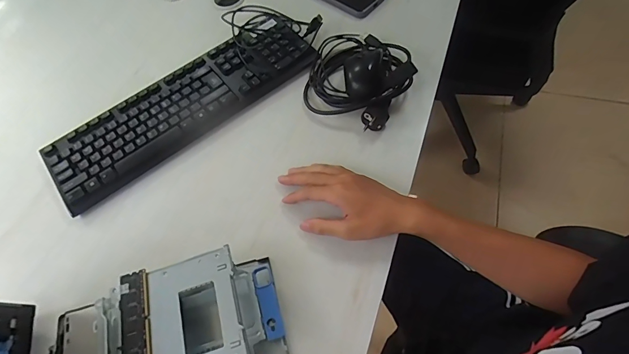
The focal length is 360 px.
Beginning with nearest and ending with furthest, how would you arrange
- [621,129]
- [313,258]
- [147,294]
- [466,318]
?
[147,294], [313,258], [466,318], [621,129]

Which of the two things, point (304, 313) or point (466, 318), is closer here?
point (304, 313)

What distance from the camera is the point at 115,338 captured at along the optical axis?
1.265 feet

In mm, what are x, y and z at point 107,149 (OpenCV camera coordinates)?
(-310, -41, 541)

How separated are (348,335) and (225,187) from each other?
10.32 inches

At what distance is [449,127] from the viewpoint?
1365mm

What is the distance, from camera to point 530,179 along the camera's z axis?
55.56 inches

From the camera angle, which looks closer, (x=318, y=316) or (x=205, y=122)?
(x=318, y=316)

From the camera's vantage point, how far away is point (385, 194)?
445 mm

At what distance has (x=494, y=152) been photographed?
55.03 inches

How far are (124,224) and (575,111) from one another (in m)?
1.58

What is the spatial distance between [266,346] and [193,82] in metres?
0.41

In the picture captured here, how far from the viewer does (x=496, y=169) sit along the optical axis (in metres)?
1.34

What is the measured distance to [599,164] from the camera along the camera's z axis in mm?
1386

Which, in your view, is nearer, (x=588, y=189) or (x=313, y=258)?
(x=313, y=258)

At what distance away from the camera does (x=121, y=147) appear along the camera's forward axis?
0.54 meters

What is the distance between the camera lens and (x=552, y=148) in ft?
4.61

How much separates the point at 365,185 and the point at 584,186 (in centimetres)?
136.6

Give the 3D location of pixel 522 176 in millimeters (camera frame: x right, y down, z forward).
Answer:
(814, -1, 1412)

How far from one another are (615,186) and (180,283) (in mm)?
1609

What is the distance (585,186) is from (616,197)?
10.7cm

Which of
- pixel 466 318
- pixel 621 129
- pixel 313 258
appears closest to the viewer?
pixel 313 258

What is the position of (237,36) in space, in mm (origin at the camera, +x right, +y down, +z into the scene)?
(-136, -248, 637)
